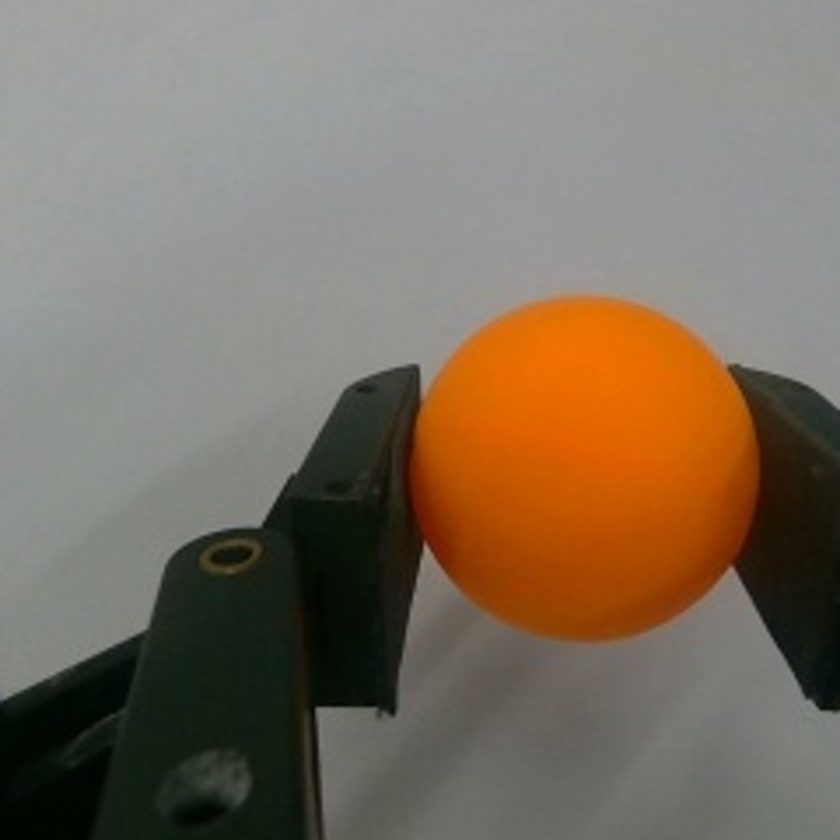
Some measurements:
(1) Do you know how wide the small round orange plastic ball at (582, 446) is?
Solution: I'd put it at 4.1 cm.
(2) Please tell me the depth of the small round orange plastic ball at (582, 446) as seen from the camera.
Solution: About 8.2 cm.
